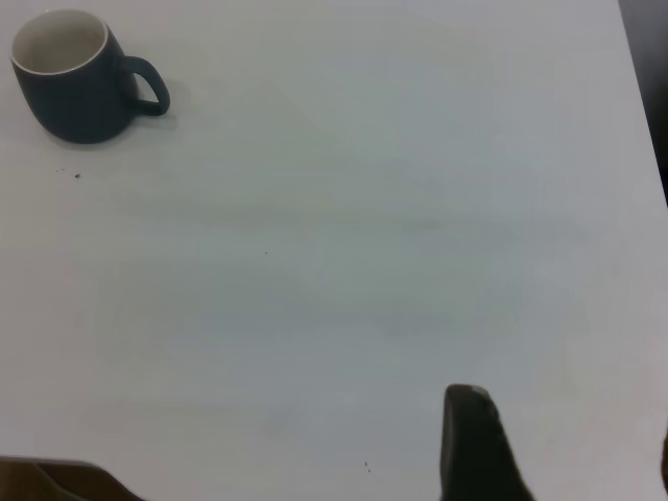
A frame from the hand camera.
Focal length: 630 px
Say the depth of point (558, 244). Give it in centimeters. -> About 53.6 cm from the camera.
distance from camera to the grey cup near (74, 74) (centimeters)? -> Its depth is about 50.8 cm.
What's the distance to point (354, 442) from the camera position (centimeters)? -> 46.3 cm or so.
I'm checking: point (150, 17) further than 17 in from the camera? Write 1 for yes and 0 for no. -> 1
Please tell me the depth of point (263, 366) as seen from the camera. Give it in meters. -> Approximately 0.489 m.
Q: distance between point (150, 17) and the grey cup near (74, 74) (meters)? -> I'd say 0.187 m.
